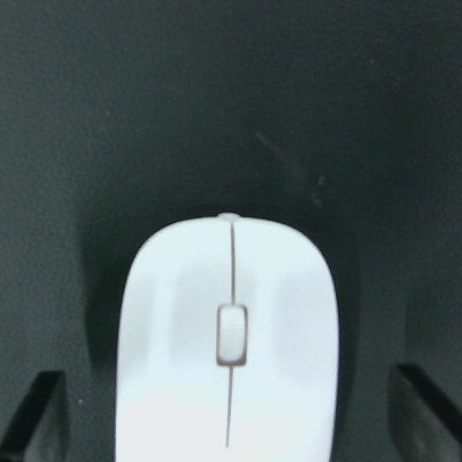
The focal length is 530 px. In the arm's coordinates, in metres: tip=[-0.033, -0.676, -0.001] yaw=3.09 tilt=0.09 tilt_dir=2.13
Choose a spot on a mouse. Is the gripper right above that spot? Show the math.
Mouse: at (227, 336)
Where the gripper would land: (224, 380)
Error right in the picture ≈ -0.001 m
Error up in the picture ≈ 0.026 m
Picture right, in the arm's axes = (cos(yaw), sin(yaw)) = (cos(3.09), sin(3.09)) = (-0.999, 0.052)
Picture up, in the arm's axes = (-sin(yaw), cos(yaw)) = (-0.052, -0.999)
Move = error right × picture right + error up × picture up = -0.001 × (-0.999, 0.052) + 0.026 × (-0.052, -0.999) = (0.000, -0.026) m
New position = tip + move = (-0.033, -0.676) + (0.000, -0.026) = (-0.033, -0.702) m
Distance to move = √(0.000² + (-0.026)²) = 0.026 m
Lined up (within 0.02 m)? 0.026 ≥ 0.02, so no
